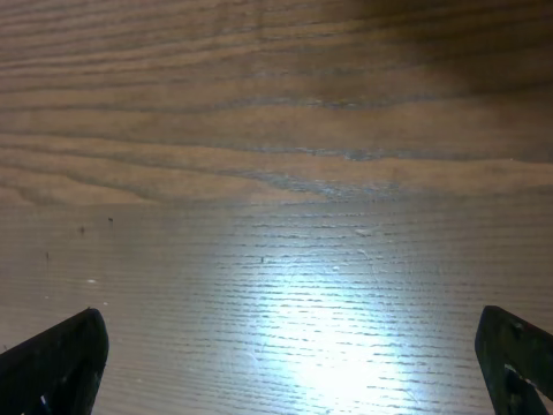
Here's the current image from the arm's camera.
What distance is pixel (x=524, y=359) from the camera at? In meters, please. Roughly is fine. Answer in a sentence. The depth at pixel (x=524, y=359) is 0.08 metres.
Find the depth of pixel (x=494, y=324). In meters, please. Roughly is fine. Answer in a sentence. The distance from the camera to pixel (x=494, y=324) is 0.09 metres.
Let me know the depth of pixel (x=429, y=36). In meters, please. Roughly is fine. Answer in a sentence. The distance between the lens and pixel (x=429, y=36) is 0.17 metres.
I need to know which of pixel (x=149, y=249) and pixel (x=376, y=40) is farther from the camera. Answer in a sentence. Between pixel (x=149, y=249) and pixel (x=376, y=40), the object deeper in the scene is pixel (x=149, y=249).
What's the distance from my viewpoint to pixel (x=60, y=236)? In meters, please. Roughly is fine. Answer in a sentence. Pixel (x=60, y=236) appears at a camera distance of 0.25 metres.
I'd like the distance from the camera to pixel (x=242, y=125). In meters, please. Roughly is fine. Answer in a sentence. The image puts pixel (x=242, y=125) at a depth of 0.20 metres.
